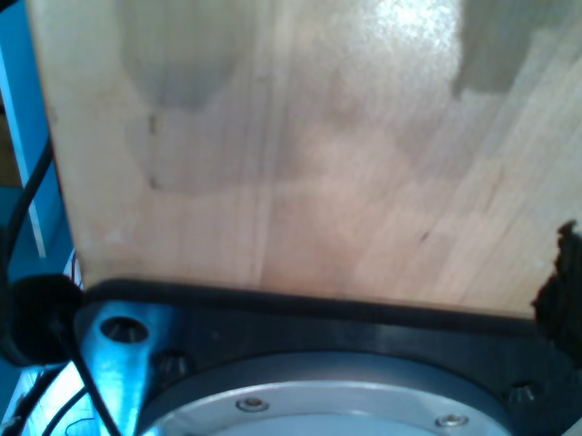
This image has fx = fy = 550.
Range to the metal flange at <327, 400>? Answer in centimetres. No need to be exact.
Around 14 centimetres.

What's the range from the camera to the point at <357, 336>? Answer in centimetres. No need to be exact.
Around 14 centimetres.

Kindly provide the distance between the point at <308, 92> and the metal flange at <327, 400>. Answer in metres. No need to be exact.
Around 0.08 metres.

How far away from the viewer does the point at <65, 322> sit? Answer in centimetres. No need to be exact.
Around 15 centimetres.

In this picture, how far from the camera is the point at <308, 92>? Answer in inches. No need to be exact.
Around 4 inches.

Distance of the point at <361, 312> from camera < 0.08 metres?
No.

